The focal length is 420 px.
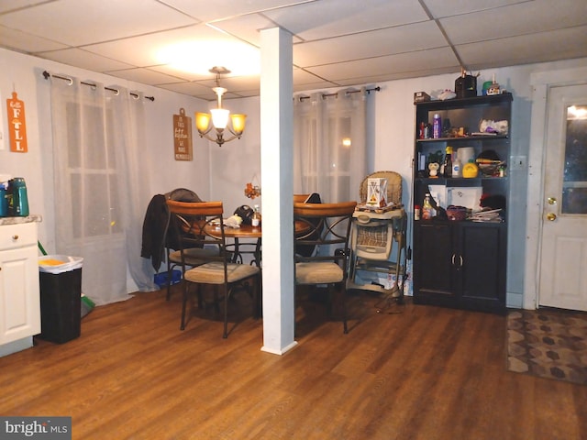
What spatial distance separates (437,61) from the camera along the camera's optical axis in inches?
146

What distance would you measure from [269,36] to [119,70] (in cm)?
186

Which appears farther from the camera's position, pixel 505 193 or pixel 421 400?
pixel 505 193

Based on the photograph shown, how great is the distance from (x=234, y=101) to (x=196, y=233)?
2525mm

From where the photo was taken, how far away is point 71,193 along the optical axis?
151 inches

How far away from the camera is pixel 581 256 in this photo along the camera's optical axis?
3.80 meters

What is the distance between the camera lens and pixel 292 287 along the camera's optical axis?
3.07 metres

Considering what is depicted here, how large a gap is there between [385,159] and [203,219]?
203cm

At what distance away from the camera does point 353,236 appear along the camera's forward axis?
4262 mm

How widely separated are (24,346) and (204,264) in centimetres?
142

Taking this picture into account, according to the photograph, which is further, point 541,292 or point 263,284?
point 541,292

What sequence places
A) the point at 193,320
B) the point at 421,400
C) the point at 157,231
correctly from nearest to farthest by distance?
the point at 421,400 → the point at 193,320 → the point at 157,231

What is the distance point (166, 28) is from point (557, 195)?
3609 millimetres

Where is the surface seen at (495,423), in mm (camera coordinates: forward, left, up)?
(2127, -1020, -1029)

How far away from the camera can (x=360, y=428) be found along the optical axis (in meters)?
2.09

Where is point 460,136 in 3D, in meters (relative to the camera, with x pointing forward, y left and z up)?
(3.91, -1.55, 0.78)

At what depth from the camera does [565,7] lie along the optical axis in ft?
8.27

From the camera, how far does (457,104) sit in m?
4.06

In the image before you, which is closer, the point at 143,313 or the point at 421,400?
the point at 421,400

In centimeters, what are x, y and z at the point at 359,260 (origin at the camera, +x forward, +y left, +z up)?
(449, -71, -43)

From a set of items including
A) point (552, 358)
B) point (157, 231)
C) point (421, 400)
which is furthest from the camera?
point (157, 231)

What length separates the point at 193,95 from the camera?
519 cm

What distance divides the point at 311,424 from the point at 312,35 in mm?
2494
